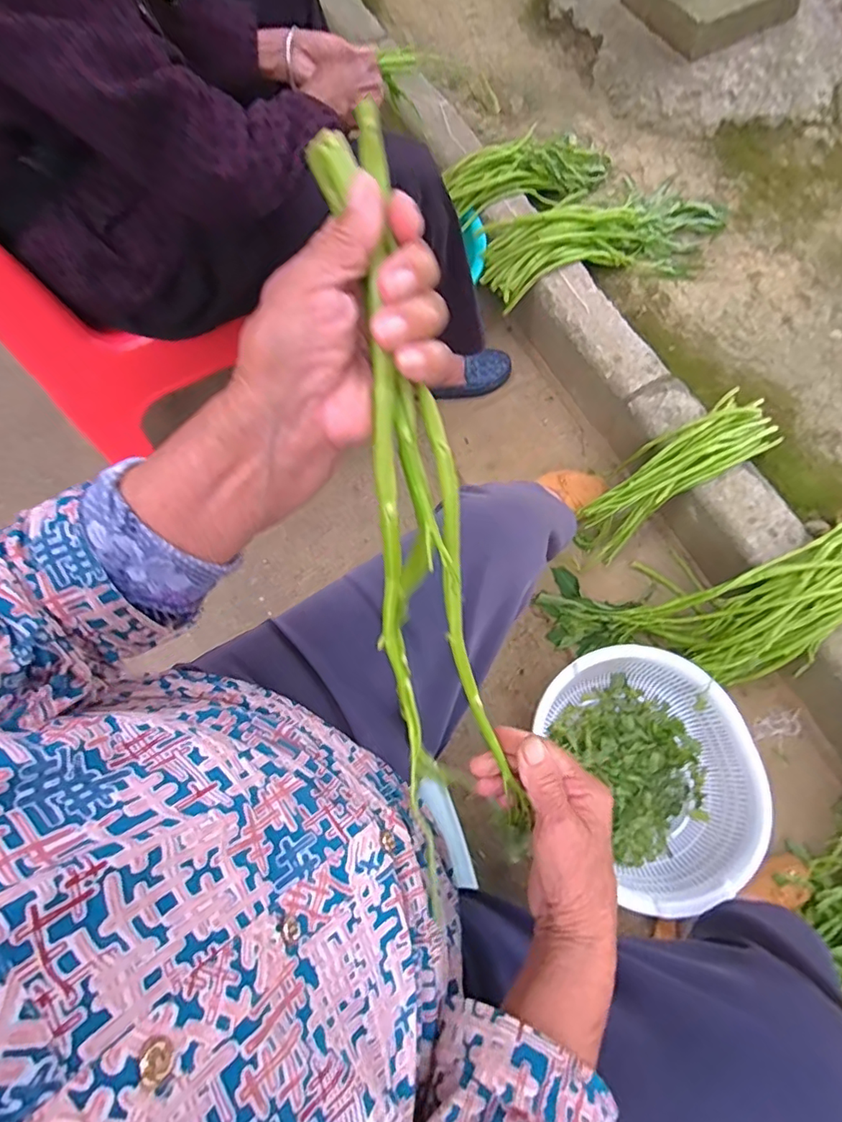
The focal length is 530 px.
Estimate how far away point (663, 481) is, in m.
0.768
